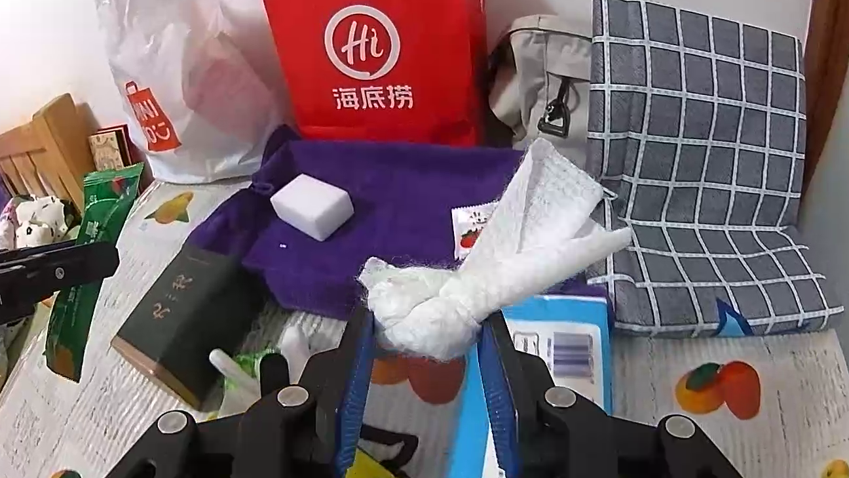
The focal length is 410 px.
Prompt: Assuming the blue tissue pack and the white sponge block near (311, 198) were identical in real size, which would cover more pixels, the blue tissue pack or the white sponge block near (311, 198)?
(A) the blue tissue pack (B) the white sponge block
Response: A

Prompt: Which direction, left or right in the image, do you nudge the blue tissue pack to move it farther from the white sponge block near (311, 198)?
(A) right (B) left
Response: A

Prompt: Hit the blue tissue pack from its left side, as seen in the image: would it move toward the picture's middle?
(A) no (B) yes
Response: A

